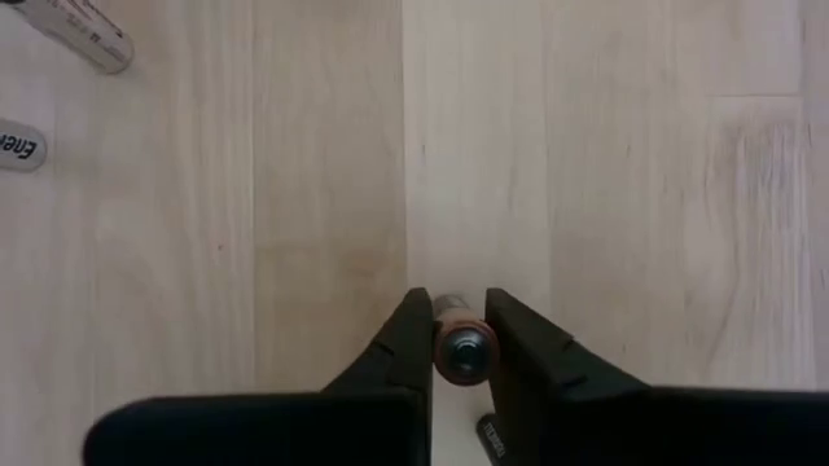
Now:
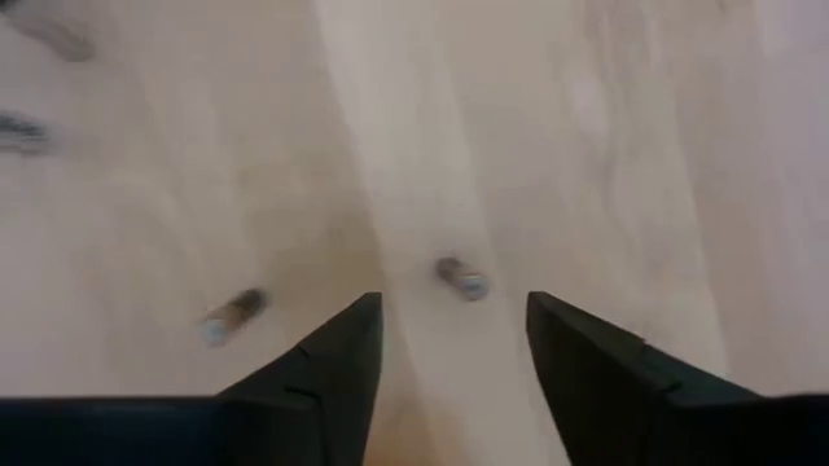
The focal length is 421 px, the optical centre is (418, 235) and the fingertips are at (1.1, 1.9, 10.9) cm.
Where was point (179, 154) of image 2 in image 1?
[198, 209]
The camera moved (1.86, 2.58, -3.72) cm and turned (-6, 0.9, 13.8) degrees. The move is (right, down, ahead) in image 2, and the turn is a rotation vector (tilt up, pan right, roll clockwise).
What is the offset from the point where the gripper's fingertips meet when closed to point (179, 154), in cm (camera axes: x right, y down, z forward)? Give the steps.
In image 1: (198, 209)
Lens distortion: small
Without the rotation = (198, 209) rotated by (6, -0.9, -13.8) degrees = (183, 219)
Shift in y = 219 − 154 = 65 px
Pixels from centre = 219 − 235 = -16 px
Depth = (focal length × move down − pixels from centre × move ahead) ÷ shift = (421 × 2.58 − (-16) × (-3.72)) ÷ 65 = (1086.18 − 59.52) ÷ 65 = 1026.66 ÷ 65 = 15.8 cm
Right of the camera = (x − centre x) × depth ÷ focal length = (179 − 418) × 15.8 ÷ 421 = -9.0 cm
Down from the camera = (y − centre y) × depth ÷ focal length = (154 − 235) × 15.8 ÷ 421 = -3.0 cm
From the fingertips = (right, down, depth) − fingertips = (-9.0, -3.0, 15.8) − (1.1, 1.9, 10.9) = (-10.1, -4.9, 4.9) cm
Between the fingers? no
